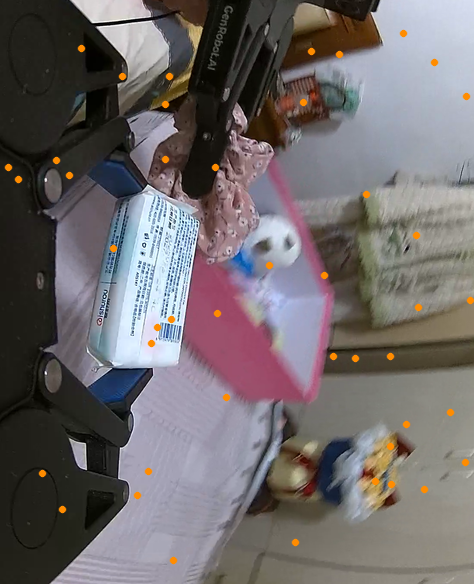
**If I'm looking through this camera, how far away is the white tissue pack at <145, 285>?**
~12.3 cm

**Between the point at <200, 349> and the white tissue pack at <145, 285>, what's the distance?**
~29.4 cm

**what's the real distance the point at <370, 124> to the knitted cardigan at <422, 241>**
~72.6 cm

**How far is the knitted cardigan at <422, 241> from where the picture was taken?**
~102.9 cm

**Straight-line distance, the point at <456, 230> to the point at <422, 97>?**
~73.8 cm

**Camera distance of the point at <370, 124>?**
~135.5 cm

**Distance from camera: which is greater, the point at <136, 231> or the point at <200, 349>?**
the point at <200, 349>

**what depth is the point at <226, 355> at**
~39.8 cm

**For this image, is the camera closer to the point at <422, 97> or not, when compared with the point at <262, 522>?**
nope

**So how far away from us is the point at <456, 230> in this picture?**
~96.2 cm

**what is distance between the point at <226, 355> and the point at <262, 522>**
~87.9 cm

